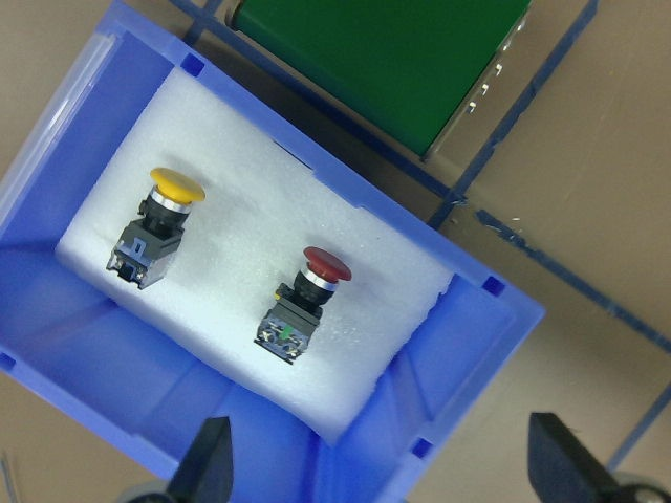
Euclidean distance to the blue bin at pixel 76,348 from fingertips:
9.2 inches
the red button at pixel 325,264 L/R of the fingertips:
left
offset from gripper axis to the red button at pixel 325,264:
left 0.8 inches, then up 1.2 inches
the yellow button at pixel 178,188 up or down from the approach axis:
up
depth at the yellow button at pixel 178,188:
12.6 inches
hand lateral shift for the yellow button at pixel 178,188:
left 4.7 inches
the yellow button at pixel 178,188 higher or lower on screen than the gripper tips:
higher
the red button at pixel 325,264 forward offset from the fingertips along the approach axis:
7.1 inches
